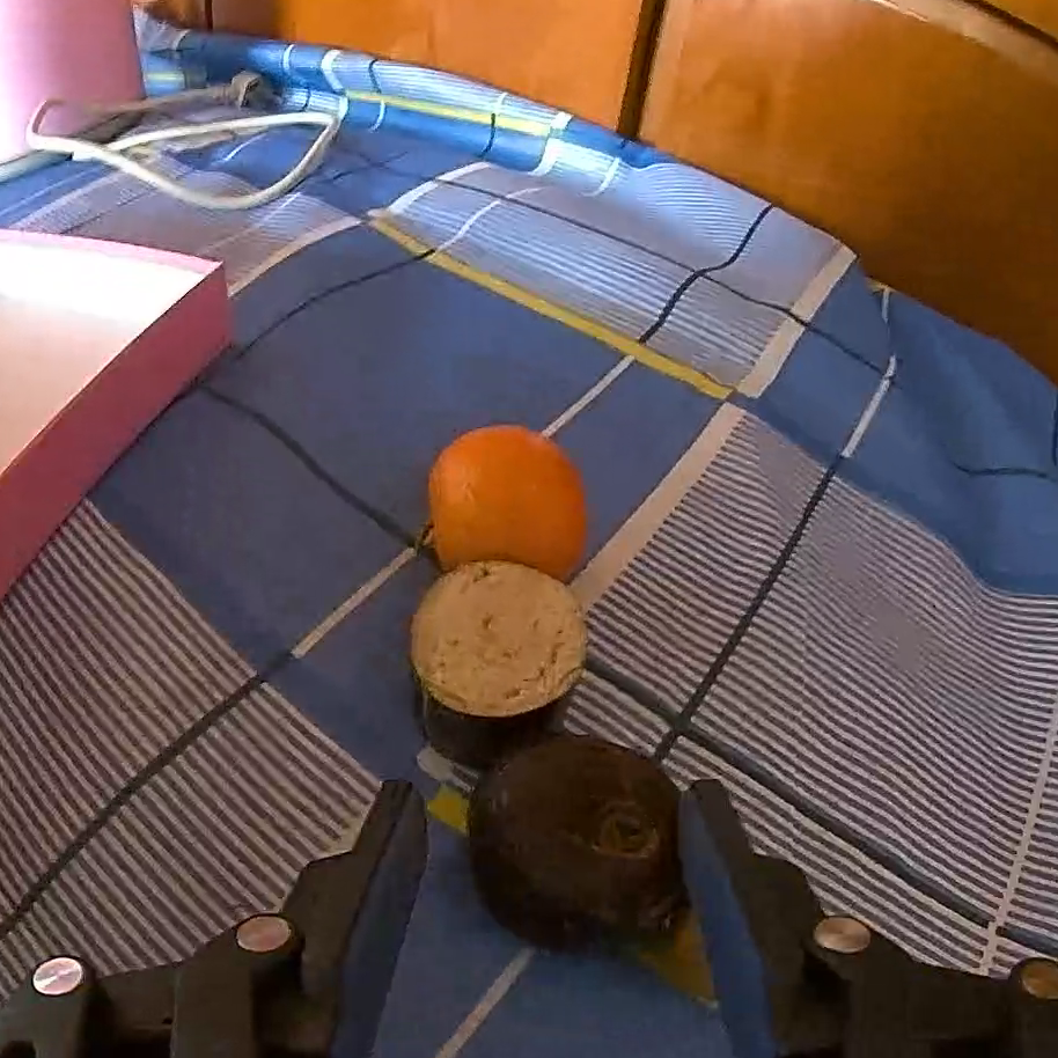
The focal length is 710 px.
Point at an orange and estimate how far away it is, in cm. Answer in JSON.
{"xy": [504, 486], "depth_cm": 15.0}
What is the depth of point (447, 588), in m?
0.141
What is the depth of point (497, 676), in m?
0.131
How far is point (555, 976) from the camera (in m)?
0.122
